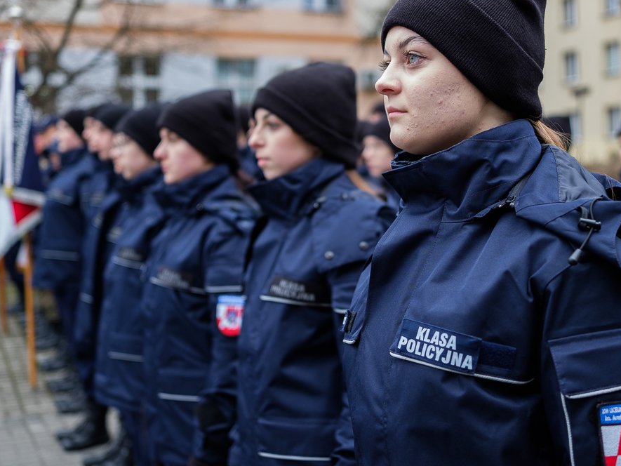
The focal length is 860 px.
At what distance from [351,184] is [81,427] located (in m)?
4.51

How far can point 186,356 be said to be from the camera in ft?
12.8

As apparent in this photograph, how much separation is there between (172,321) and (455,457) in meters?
2.39

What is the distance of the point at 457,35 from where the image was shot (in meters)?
1.93

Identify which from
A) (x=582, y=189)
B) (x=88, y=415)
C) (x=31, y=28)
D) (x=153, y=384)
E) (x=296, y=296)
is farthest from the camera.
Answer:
(x=31, y=28)

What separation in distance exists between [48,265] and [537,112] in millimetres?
6509

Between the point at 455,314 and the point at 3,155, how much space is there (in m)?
7.67

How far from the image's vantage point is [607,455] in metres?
1.59

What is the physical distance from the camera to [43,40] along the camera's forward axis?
12.1 metres

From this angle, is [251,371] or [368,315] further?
[251,371]

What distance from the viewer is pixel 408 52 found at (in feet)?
6.64

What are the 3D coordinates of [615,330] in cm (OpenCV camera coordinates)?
(58, 19, 161)

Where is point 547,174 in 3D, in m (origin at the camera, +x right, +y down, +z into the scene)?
(0.51, -0.13, 1.83)

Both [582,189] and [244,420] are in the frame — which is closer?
[582,189]

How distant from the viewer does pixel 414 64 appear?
6.60 ft

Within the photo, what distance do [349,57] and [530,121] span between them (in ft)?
88.8

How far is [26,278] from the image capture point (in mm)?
8596

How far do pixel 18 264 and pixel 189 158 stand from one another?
752cm

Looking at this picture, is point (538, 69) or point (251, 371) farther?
point (251, 371)

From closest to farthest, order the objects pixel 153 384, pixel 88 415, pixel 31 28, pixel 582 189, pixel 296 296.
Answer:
pixel 582 189
pixel 296 296
pixel 153 384
pixel 88 415
pixel 31 28

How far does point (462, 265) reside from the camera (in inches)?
72.0

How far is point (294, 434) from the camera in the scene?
295 cm

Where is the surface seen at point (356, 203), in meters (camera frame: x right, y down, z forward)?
(0.16, -0.10, 3.10)
